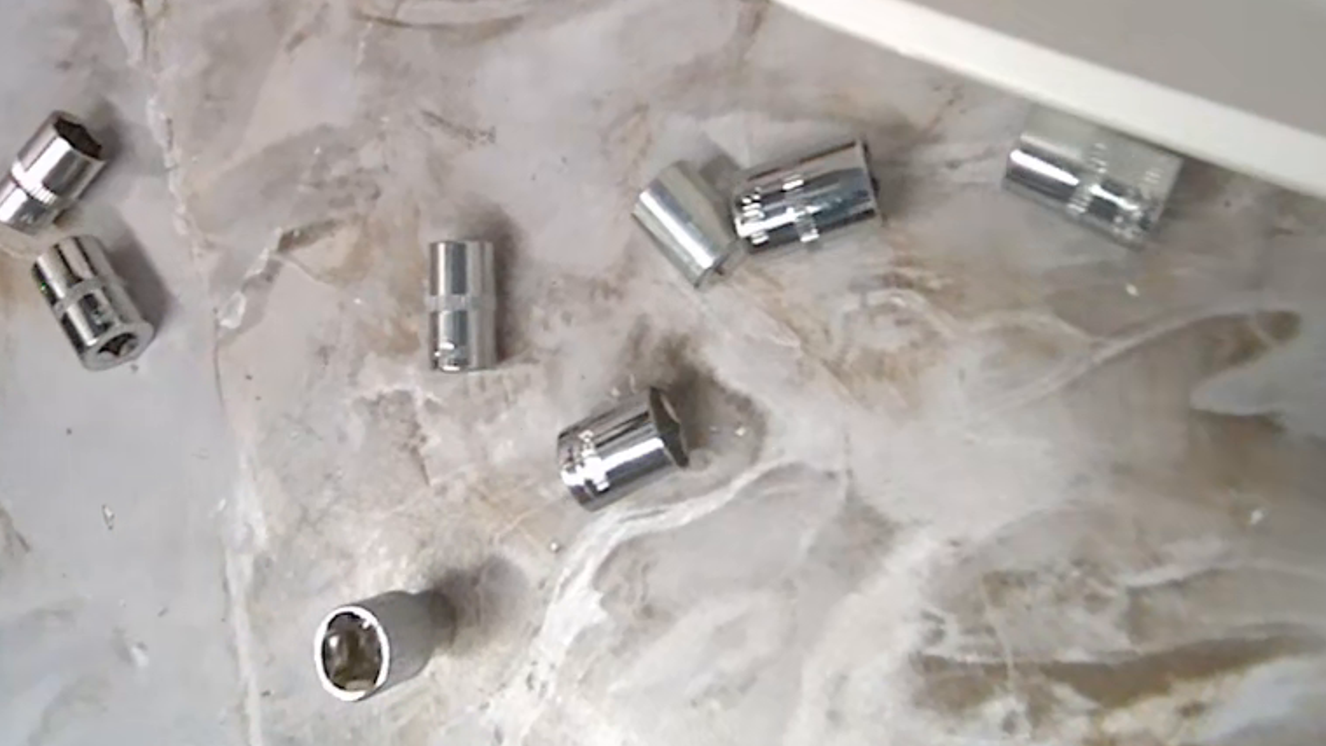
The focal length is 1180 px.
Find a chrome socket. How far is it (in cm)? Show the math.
Position in the image: (62, 154)
Edges: (1, 223), (87, 130)
Size in pixels = √((87 − 1)² + (223 − 130)²) = 127 px
True size ≈ 2.9 cm
Depth = focal length × true size ÷ size in pixels = 1180 × 2.9 ÷ 127 = 26.9 cm
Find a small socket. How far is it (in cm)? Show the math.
Position in the image: (621, 446)
Edges: (560, 479), (678, 421)
Size in pixels = √((678 − 560)² + (479 − 421)²) = 131 px
True size ≈ 2.5 cm
Depth = focal length × true size ÷ size in pixels = 1180 × 2.5 ÷ 131 = 22.5 cm
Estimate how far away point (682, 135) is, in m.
0.235
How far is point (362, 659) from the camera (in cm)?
22.9
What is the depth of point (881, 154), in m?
0.221
